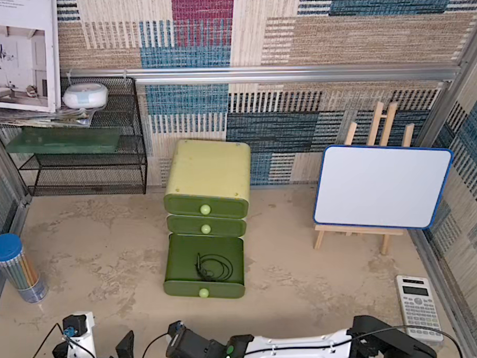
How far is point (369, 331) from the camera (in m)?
0.496
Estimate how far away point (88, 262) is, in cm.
106.6
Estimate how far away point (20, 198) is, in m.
1.254
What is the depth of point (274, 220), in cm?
115.9
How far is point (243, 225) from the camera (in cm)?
97.6
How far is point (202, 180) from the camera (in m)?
0.950
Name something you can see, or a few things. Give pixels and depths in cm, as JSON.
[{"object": "top green drawer", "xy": [187, 206], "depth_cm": 92.3}, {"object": "middle green drawer", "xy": [188, 224], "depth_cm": 98.3}, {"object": "pencil cup blue lid", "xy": [7, 250], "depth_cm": 84.9}, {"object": "black wire mesh shelf", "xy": [92, 150], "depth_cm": 95.5}, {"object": "blue framed whiteboard", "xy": [364, 185], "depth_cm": 98.6}, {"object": "white oval box", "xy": [86, 94], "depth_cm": 87.7}]
